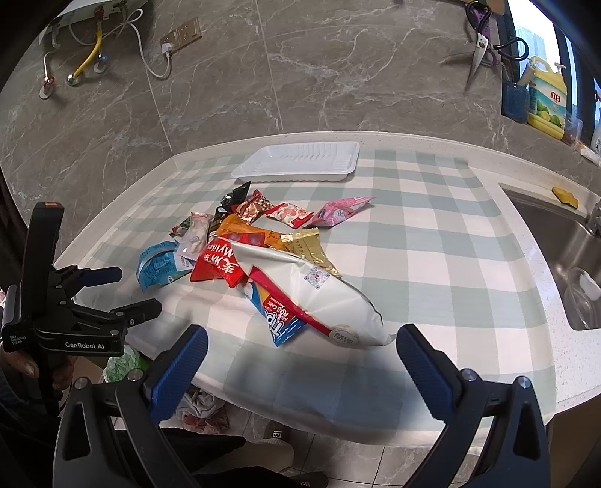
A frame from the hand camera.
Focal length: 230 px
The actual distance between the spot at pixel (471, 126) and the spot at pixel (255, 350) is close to 67.1 cm.
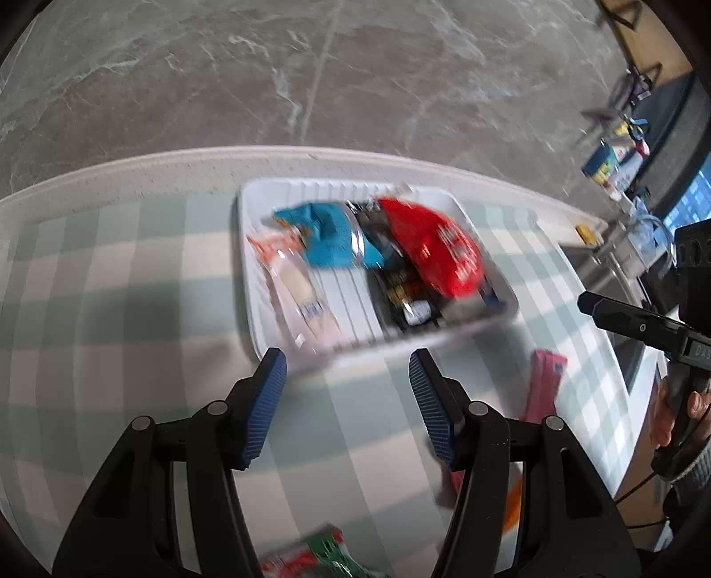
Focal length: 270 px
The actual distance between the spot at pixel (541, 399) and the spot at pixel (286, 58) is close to 41.3 cm.
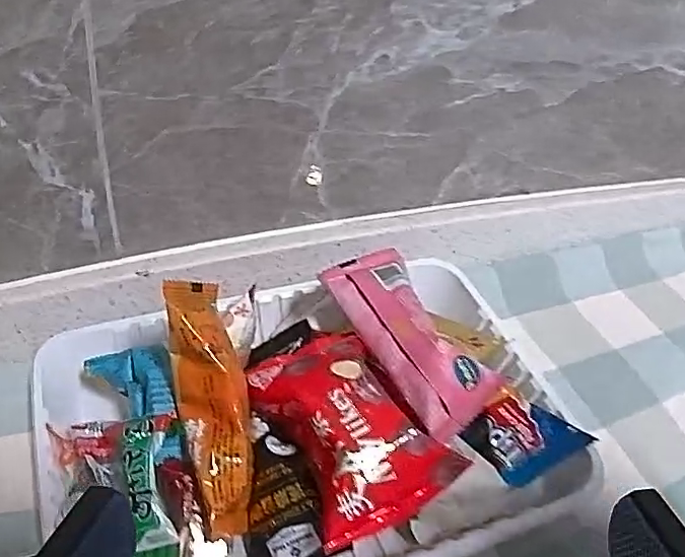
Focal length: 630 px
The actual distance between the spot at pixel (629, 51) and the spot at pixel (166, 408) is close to 38.7 cm.
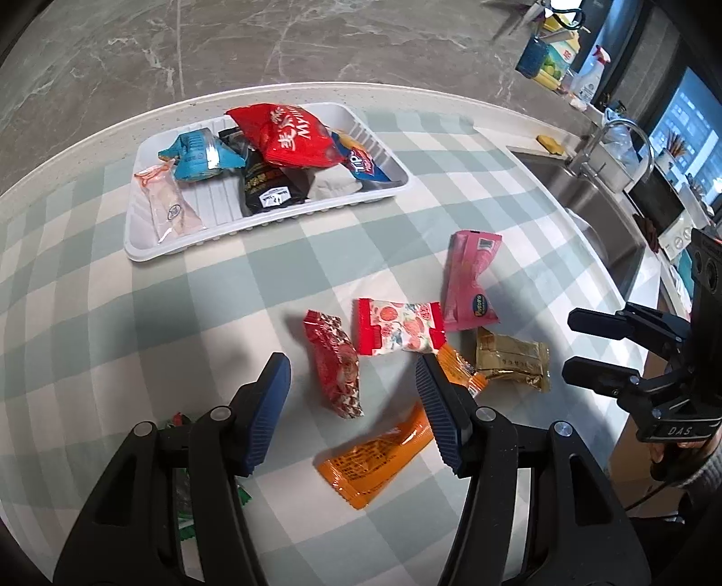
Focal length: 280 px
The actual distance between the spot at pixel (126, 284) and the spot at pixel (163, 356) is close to 7.8 cm.
